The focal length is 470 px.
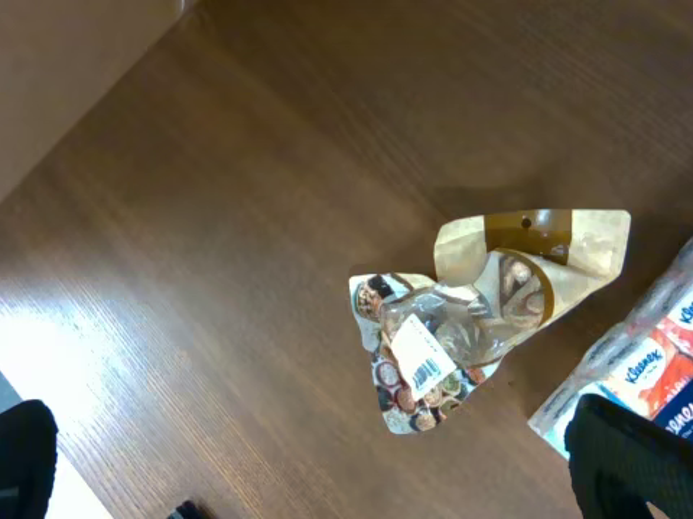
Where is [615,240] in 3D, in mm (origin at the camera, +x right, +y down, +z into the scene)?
(185, -13, 326)

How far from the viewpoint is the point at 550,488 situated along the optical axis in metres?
0.365

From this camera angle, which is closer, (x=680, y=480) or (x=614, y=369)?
(x=680, y=480)

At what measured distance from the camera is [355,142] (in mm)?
437

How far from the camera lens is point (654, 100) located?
41.3 centimetres

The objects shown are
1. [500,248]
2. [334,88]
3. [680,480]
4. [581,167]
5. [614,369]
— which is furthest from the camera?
[334,88]

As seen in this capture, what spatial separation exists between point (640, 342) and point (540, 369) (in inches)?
3.16

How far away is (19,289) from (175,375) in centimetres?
18.9

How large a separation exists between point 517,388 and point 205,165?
0.345m

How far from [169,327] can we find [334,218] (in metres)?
0.181

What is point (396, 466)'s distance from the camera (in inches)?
15.01

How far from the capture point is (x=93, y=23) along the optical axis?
0.419m

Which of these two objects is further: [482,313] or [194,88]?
[194,88]

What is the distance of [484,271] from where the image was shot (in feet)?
1.182

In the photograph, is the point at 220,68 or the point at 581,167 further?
the point at 220,68

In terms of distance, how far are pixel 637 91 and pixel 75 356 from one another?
564 mm

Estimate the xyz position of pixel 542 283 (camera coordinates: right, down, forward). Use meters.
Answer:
(0.141, 0.017, 0.341)

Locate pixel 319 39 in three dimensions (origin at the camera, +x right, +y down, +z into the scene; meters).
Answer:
(-0.027, -0.218, 0.462)

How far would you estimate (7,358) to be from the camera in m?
0.439

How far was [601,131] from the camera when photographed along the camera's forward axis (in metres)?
0.413

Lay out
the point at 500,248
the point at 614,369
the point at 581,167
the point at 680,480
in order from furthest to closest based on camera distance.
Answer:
the point at 581,167 → the point at 500,248 → the point at 614,369 → the point at 680,480

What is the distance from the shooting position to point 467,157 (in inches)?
16.62

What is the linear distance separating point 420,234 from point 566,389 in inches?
6.60
